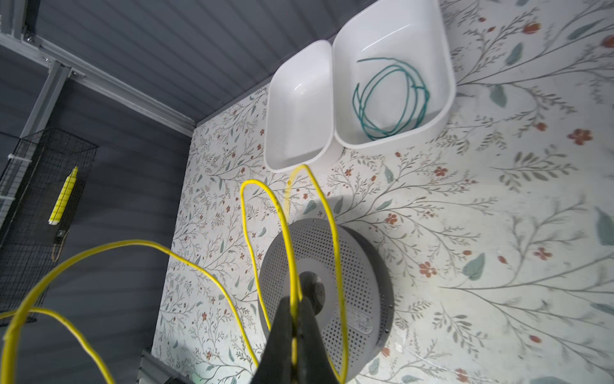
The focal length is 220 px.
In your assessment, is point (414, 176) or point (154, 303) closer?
point (414, 176)

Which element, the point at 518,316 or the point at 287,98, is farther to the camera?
the point at 287,98

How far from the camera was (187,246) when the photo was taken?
25.61 inches

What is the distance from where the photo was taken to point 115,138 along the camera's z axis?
2.240 feet

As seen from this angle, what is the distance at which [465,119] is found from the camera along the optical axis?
11.72 inches

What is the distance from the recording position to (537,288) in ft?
0.727

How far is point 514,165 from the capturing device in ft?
0.838

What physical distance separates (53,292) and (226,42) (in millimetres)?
732

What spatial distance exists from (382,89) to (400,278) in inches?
11.65

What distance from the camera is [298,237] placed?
0.337 m

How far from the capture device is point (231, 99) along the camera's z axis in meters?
0.751

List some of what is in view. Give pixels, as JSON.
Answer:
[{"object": "looping yellow cable", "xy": [336, 239]}]

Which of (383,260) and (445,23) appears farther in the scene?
(445,23)

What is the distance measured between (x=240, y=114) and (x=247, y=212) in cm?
30.3

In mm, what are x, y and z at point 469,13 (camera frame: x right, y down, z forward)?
(266, -249, 329)

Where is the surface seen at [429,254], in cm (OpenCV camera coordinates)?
(17.7, 8.3, 28.4)

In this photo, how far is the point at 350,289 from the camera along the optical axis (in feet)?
0.887

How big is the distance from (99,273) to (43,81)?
1.663ft
